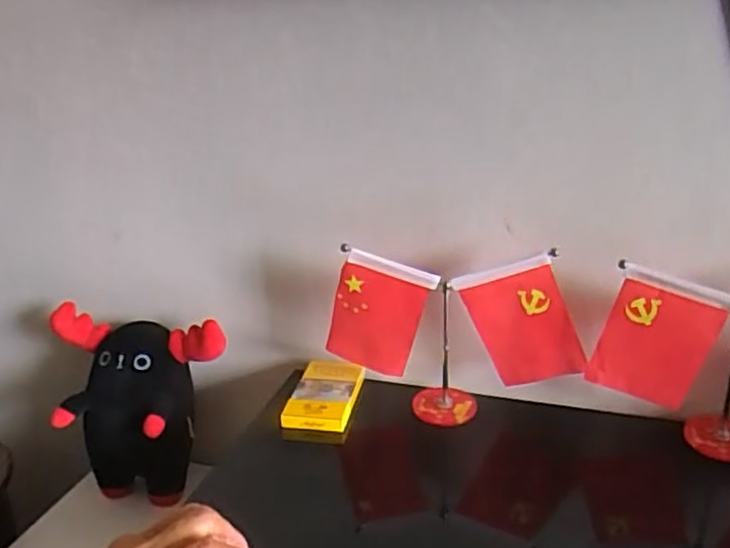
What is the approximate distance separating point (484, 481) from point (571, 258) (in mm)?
229

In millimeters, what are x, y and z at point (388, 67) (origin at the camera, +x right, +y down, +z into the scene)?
(20, -175, 571)

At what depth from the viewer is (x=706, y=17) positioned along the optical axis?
0.489m

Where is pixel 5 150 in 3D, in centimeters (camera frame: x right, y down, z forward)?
(-39.3, -13.5, 73.5)

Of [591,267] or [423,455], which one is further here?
[423,455]

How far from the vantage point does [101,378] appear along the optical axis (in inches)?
26.74

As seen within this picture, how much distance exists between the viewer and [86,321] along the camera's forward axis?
71.7 cm

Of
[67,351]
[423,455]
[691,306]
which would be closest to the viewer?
[691,306]

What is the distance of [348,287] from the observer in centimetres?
58.8

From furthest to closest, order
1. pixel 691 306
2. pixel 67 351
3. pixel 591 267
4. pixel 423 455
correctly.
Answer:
1. pixel 67 351
2. pixel 423 455
3. pixel 591 267
4. pixel 691 306

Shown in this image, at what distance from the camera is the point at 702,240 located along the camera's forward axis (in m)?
0.558

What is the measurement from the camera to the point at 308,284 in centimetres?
66.9

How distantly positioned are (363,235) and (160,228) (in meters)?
0.215

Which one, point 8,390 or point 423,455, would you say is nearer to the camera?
point 423,455

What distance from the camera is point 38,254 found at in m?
0.764

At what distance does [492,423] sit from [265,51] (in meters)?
0.395

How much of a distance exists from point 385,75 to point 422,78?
0.033 m

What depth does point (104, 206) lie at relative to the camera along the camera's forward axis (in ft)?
2.272

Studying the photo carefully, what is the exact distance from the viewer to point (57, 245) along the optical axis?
2.441 feet

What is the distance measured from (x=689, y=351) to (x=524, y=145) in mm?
214

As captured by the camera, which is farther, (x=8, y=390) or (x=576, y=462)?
(x=8, y=390)

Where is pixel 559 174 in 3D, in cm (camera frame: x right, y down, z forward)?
(16.6, -8.5, 57.4)

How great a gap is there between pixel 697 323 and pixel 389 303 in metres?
0.248
